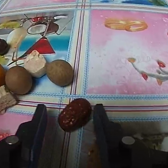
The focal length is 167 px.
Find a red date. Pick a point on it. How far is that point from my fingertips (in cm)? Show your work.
Where the fingertips would meet: pixel (70, 113), depth ≈ 12.9 cm
Red date: pixel (75, 115), depth ≈ 11.4 cm
Forward = object depth − fingertip depth = 11.4 − 12.9 = -1.5 cm
Right of the fingertips ≈ 0.3 cm
Down from the fingertips ≈ -0.3 cm
Distance = √(forward² + right² + down²) = √((-1.5)² + 0.3² + (-0.3)²) = 1.6 cm
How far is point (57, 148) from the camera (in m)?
0.115
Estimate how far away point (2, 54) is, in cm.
18.7
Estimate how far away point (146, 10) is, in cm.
20.7
